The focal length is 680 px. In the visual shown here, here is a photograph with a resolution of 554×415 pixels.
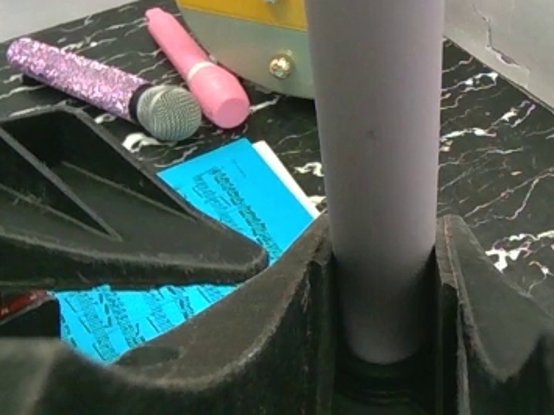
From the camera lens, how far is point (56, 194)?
0.187 metres

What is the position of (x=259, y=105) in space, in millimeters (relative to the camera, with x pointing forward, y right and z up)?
(681, -15, 101)

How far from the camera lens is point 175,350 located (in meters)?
0.080

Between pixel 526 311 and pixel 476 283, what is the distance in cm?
1.1

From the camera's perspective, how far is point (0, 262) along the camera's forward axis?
16.8 centimetres

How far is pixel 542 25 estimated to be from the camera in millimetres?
617

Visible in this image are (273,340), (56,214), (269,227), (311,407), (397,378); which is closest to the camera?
(273,340)

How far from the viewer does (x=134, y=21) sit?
820mm

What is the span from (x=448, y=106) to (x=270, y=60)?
17.7 centimetres

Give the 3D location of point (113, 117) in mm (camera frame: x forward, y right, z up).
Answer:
(696, -154, 88)

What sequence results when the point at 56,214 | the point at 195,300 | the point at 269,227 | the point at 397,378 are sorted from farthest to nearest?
the point at 269,227 > the point at 195,300 > the point at 56,214 > the point at 397,378

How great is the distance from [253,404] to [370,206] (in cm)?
4.1

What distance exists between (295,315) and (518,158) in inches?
21.13

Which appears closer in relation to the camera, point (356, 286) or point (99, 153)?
point (356, 286)

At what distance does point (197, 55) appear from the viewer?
69.4cm

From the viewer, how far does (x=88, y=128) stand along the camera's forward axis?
206mm

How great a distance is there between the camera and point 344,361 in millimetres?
134

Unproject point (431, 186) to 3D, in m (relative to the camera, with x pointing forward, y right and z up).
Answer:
(0.106, 0.025, 0.003)

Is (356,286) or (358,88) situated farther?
(356,286)

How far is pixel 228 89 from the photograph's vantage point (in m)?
0.635

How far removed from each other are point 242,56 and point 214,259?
0.494 m

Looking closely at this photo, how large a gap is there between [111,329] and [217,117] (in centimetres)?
21.3

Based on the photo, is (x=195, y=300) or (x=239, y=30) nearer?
(x=195, y=300)
